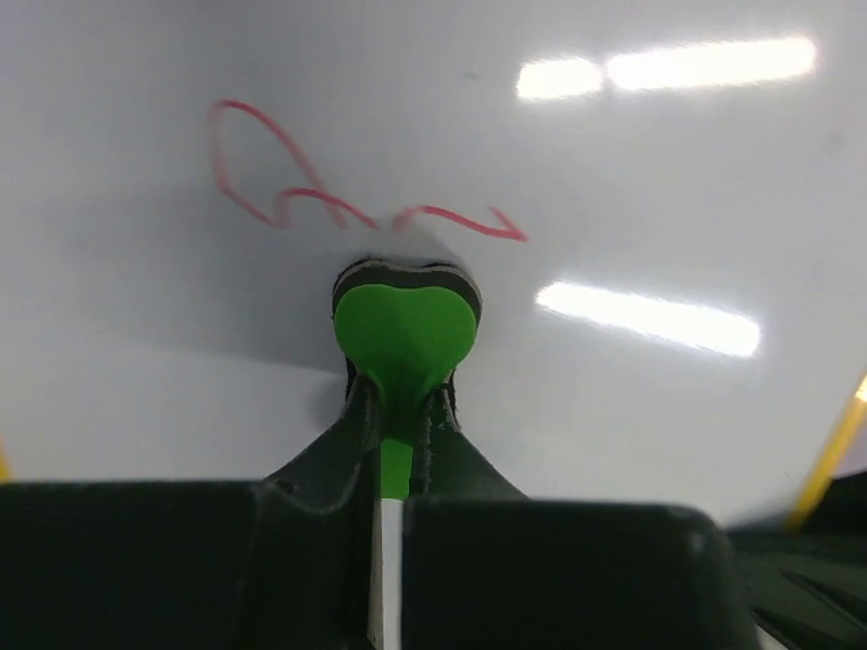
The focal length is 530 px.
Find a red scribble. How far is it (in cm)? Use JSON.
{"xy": [510, 230], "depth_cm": 14.3}
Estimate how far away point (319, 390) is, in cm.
16.5
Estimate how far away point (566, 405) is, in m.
0.16
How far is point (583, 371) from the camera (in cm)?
15.8
